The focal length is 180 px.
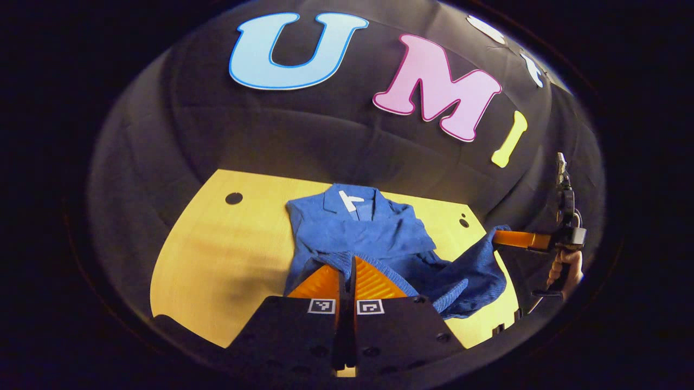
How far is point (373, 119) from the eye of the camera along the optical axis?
0.415 metres

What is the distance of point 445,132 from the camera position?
43.2 centimetres

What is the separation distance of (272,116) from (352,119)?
21.8cm

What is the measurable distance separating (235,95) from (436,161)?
66.5 centimetres

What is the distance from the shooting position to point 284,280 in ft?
0.986

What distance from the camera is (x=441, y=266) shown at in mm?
377

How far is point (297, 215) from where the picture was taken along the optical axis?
0.408 metres

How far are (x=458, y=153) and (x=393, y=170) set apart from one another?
0.255 meters

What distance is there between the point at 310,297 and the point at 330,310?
0.80 inches

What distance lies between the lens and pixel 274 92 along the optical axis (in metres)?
0.327

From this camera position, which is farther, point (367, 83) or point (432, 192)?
point (432, 192)

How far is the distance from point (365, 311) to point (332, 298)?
2.5 cm

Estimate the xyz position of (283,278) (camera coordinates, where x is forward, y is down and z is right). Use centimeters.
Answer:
(30.4, 17.9, -12.9)

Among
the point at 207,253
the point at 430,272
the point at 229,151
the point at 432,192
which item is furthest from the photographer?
the point at 432,192

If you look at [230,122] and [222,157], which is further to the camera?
[222,157]

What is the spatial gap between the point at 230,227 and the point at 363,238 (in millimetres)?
337

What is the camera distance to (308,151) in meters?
0.491

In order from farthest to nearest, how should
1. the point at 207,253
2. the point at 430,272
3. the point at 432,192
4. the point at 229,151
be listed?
the point at 432,192, the point at 229,151, the point at 430,272, the point at 207,253

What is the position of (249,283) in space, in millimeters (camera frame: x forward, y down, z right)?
(271, 188, -195)

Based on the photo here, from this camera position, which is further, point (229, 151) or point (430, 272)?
point (229, 151)

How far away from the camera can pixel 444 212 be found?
24.88 inches

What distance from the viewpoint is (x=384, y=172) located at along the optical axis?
0.568 m

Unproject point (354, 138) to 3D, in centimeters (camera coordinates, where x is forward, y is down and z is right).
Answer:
(46.6, -20.2, 2.2)
